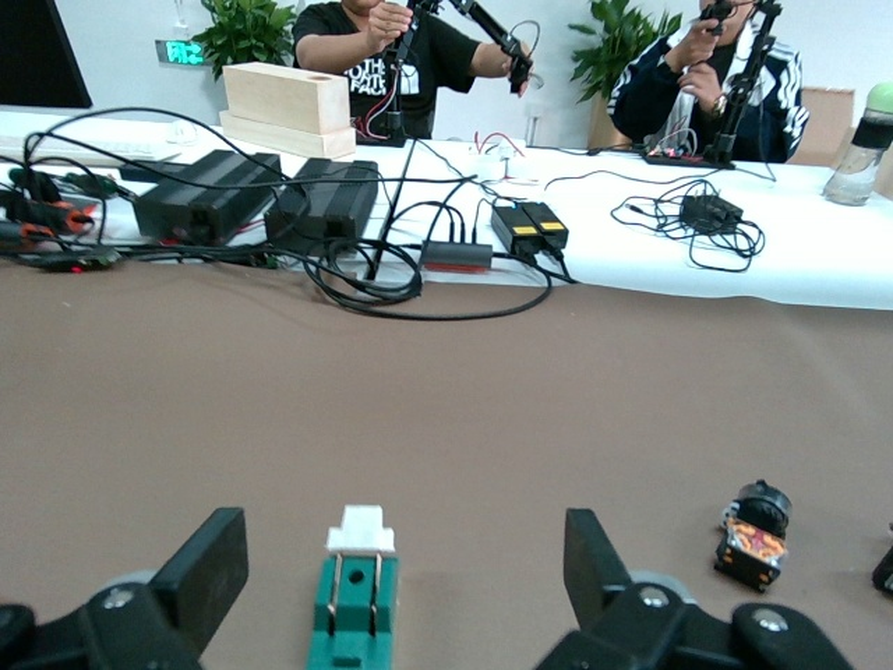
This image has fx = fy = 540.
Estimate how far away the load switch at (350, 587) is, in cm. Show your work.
Real size: about 4.3 cm
Edge pixels: (317, 585), (396, 591)
Apparent size = sqrt((396 - 317)^2 + (591 - 585)^2) = 79 px
Distance = focal length * real size / apparent size = 540 * 4.3 / 79 = 29.4 cm
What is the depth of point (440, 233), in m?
0.732
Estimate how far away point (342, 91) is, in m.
1.062
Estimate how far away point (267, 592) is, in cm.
33.3
